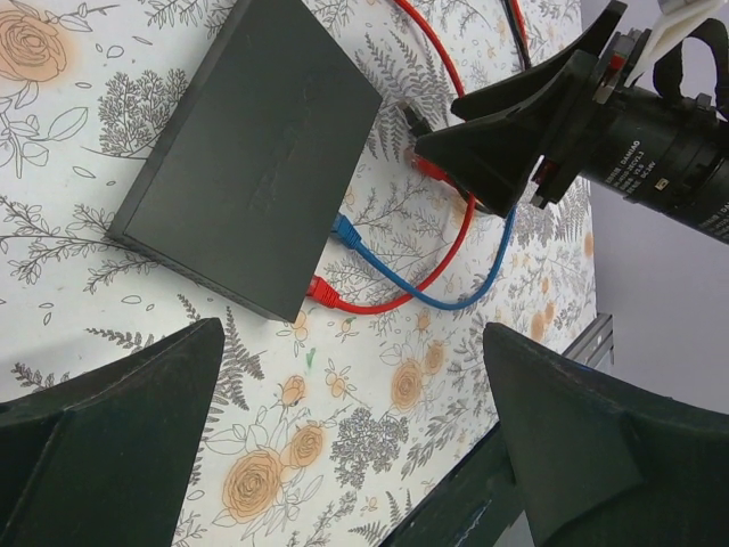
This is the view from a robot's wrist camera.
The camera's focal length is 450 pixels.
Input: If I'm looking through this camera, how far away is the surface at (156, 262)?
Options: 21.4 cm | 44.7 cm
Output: 21.4 cm
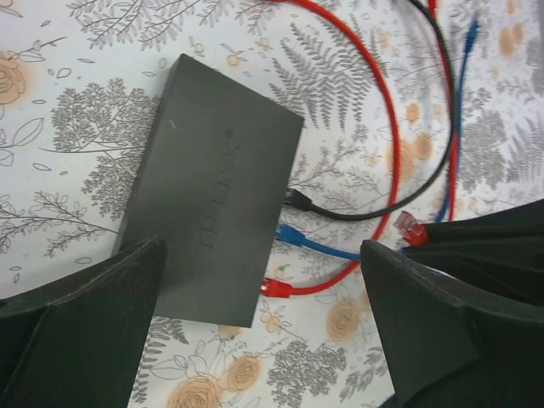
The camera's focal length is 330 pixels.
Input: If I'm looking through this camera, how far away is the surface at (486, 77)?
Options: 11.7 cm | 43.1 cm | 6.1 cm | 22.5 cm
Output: 43.1 cm
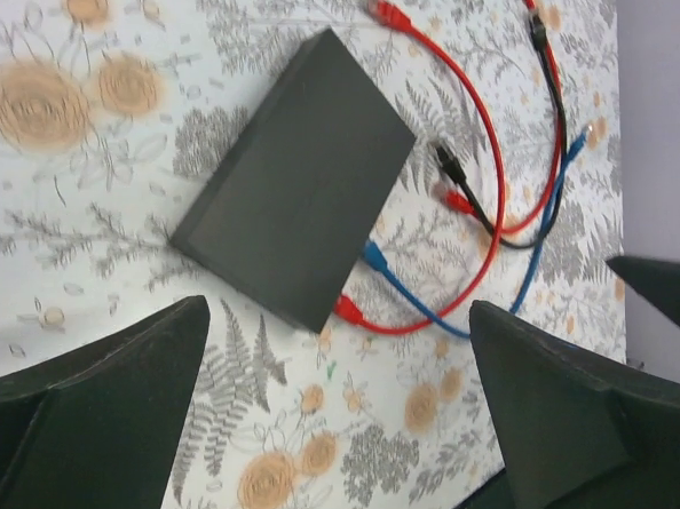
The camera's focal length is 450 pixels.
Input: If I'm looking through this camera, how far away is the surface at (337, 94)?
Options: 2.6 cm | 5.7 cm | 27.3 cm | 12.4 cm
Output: 27.3 cm
